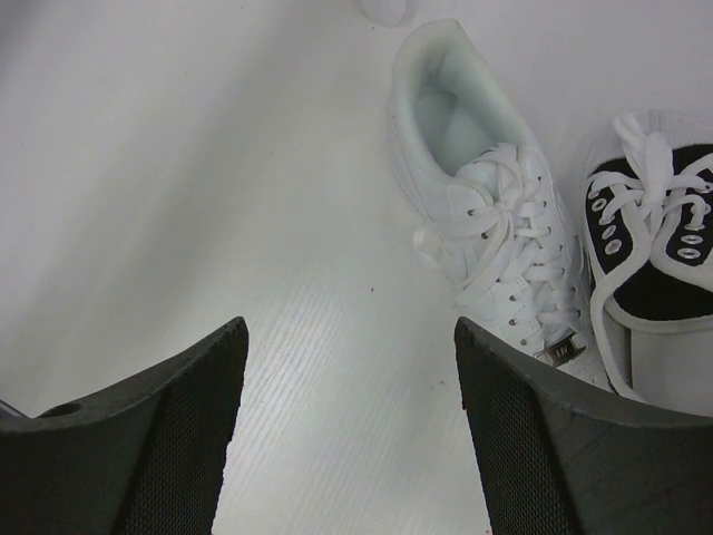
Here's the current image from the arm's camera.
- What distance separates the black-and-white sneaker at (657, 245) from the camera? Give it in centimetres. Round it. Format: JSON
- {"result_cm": 22}
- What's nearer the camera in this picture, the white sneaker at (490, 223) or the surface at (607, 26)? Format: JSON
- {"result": "white sneaker at (490, 223)"}
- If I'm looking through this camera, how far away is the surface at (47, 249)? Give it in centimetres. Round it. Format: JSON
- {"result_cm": 37}
